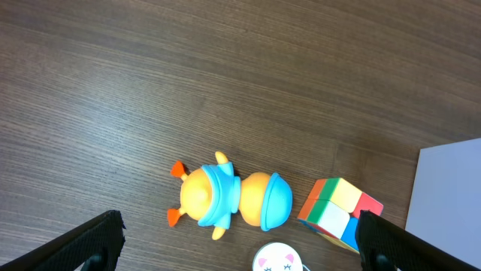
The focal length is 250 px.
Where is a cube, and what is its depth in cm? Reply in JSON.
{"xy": [368, 204], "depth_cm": 22.4}
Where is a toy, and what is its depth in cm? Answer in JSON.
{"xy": [216, 195], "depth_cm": 20.9}
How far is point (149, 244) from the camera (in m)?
0.237
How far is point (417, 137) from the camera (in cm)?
30.5
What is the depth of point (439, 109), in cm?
31.9
